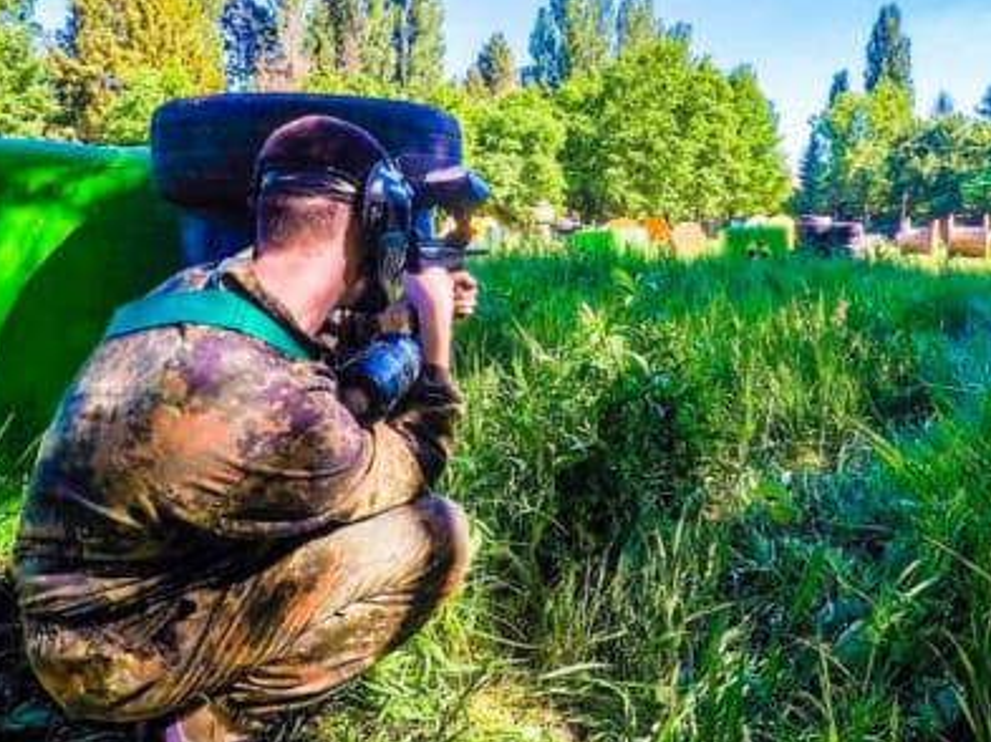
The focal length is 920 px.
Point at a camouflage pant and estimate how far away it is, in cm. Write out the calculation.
Location: (263, 624)
Endpoints: (56, 695), (465, 553)
Span in the image = sqrt((465 - 56)**2 + (695 - 553)**2) = 433 px
Physical span ~ 60.0 cm
Distance from the camera = focal length * physical span / span in the image = 920 * 60.0 / 433 = 127.5 cm
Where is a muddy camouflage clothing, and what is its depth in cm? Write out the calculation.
Location: (228, 523)
Endpoints: (21, 599), (450, 442)
Span in the image = sqrt((450 - 21)**2 + (599 - 442)**2) = 457 px
Physical span ~ 58.5 cm
Distance from the camera = focal length * physical span / span in the image = 920 * 58.5 / 457 = 117.8 cm
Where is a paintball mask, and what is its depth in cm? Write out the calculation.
Location: (351, 185)
Endpoints: (291, 122), (404, 263)
Span in the image = sqrt((404 - 291)**2 + (263 - 122)**2) = 181 px
Physical span ~ 23.4 cm
Distance from the camera = focal length * physical span / span in the image = 920 * 23.4 / 181 = 118.9 cm
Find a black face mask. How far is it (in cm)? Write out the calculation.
Location: (374, 220)
Endpoints: (324, 170), (402, 288)
Span in the image = sqrt((402 - 324)**2 + (288 - 170)**2) = 141 px
Physical span ~ 18.5 cm
Distance from the camera = focal length * physical span / span in the image = 920 * 18.5 / 141 = 120.7 cm
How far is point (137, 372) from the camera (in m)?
1.104
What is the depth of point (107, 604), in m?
1.171
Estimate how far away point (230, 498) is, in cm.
112.1
